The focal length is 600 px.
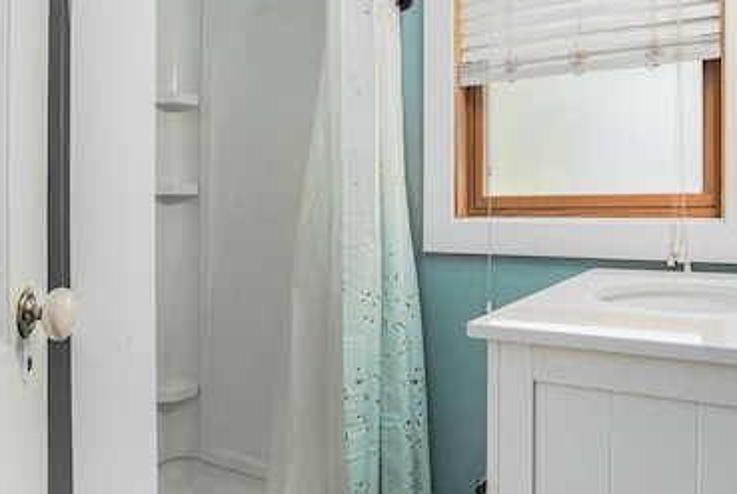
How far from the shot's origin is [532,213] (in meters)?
1.60

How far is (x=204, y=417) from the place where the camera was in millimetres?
2153

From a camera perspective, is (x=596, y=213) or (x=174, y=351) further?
(x=174, y=351)

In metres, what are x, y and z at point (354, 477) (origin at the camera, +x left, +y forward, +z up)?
(0.03, 1.46, -0.54)

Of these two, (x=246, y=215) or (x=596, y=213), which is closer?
(x=596, y=213)

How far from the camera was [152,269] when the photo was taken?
38.0 inches

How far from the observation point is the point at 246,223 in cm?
207

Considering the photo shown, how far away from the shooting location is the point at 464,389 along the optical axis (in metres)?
1.66

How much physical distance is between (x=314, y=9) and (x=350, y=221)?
796 mm

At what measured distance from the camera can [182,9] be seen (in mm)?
2081

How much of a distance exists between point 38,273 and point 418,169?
1.17 metres

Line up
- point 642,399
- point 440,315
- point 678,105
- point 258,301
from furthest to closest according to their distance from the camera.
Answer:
point 258,301, point 440,315, point 678,105, point 642,399

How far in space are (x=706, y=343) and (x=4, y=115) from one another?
79 cm

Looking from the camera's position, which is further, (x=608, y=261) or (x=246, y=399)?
(x=246, y=399)

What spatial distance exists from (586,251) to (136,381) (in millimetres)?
1054

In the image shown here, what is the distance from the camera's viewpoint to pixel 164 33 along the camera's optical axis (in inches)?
80.7

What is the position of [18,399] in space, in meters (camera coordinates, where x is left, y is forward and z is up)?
(0.34, 0.62, -0.15)

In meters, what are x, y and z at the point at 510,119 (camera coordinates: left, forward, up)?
(-0.40, 1.65, 0.36)

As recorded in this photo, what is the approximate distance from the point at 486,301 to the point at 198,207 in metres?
1.10

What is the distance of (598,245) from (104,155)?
3.66 feet

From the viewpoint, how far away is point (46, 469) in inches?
27.1

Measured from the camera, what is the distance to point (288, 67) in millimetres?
1948

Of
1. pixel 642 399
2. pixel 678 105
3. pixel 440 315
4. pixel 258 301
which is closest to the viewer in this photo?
pixel 642 399
